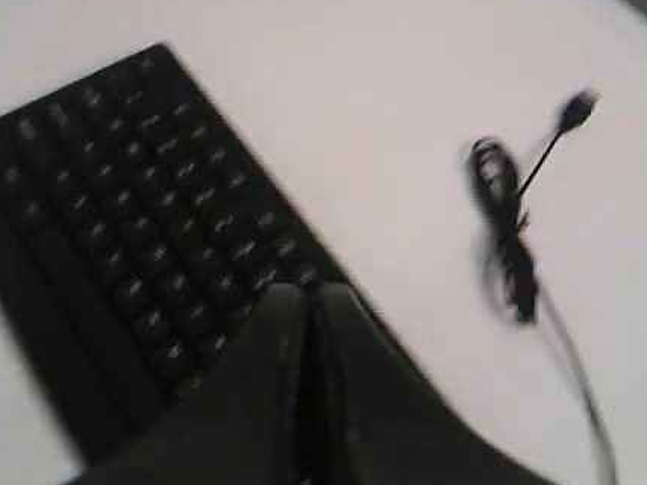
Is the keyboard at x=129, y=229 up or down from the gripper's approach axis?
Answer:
Down.
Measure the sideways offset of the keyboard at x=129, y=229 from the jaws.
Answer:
Left by 86 mm.
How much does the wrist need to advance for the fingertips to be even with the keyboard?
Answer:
About 249 mm.
